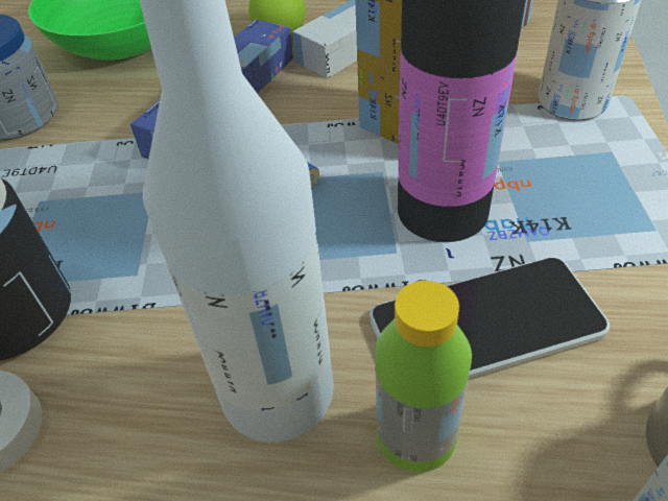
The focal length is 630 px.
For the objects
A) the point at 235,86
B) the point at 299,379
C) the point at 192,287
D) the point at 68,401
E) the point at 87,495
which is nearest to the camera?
the point at 235,86

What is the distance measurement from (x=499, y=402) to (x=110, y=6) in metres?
0.666

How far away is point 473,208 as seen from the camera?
48.4 centimetres

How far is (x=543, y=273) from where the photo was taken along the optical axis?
46.8cm

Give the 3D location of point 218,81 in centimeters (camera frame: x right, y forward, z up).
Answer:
(-4.3, 23.7, 6.3)

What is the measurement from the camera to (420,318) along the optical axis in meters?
0.295

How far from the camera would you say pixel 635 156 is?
0.563 m

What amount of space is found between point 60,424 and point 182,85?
283 millimetres

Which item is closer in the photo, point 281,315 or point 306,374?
point 281,315

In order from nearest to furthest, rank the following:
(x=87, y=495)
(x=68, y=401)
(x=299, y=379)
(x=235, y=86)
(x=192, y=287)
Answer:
(x=235, y=86)
(x=192, y=287)
(x=299, y=379)
(x=87, y=495)
(x=68, y=401)

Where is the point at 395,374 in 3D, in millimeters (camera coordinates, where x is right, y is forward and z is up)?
(30, 316, -62)

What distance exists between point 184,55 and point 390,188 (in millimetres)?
343

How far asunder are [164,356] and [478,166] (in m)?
0.261

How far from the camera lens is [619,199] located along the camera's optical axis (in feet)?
1.729

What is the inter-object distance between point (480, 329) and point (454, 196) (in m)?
0.100

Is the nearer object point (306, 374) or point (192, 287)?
point (192, 287)

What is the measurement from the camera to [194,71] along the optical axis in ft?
0.756

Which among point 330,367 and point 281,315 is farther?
point 330,367

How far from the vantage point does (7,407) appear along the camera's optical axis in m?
0.407

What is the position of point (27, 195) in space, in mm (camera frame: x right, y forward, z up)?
(-278, 574, 50)

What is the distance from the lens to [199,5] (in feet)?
0.708

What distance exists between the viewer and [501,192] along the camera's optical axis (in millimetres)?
541

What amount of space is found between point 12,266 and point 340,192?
0.265 meters
